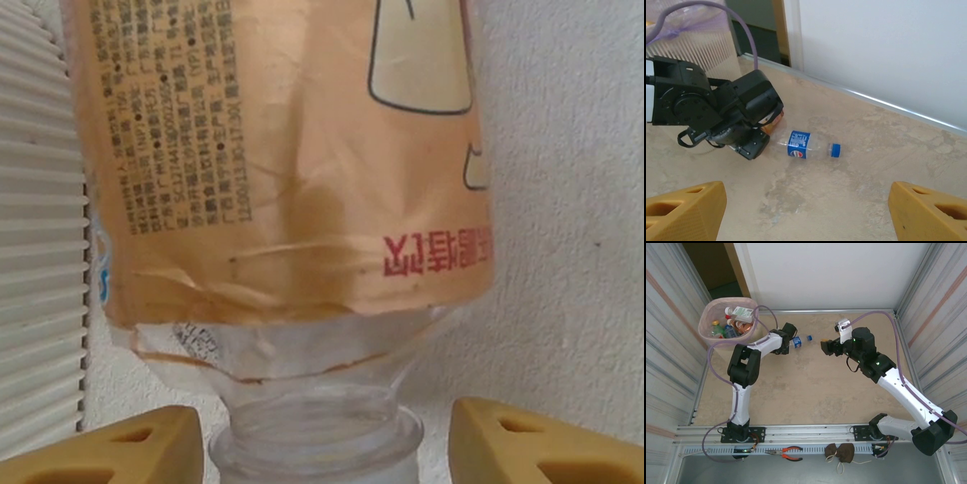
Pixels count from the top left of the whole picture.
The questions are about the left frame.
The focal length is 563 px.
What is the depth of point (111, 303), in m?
0.070
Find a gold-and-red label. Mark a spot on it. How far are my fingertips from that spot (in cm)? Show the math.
Where the fingertips would meet: pixel (321, 426), depth ~ 9.4 cm
Gold-and-red label: pixel (279, 95), depth ~ 5.8 cm
Ahead = object depth - fingertip depth = 5.8 - 9.4 = -3.6 cm
Right of the fingertips ~ -0.5 cm
Down from the fingertips ~ -4.7 cm
Straight-line distance = sqrt(ahead**2 + right**2 + down**2) = sqrt((-3.6)**2 + (-0.5)**2 + (-4.7)**2) = 5.9 cm
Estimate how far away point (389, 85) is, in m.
0.060
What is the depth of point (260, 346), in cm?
6.8
